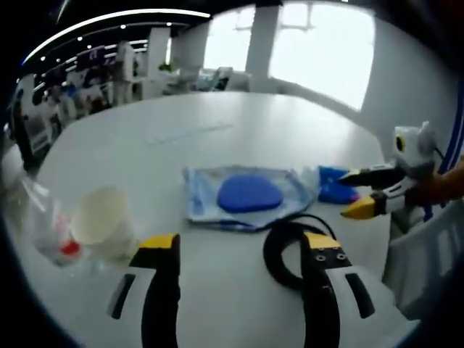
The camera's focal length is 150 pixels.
lens-to-blue disc distance: 24.5cm
real length of the blue disc: 10.8cm
